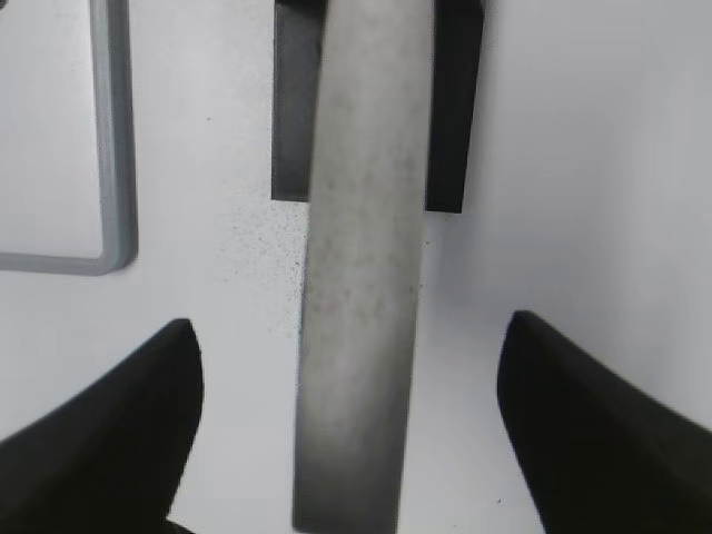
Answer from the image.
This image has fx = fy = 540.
horizontal and vertical fingertip correction for the pale grey knife handle at [356, 335]: Right by 0 millimetres and up by 22 millimetres
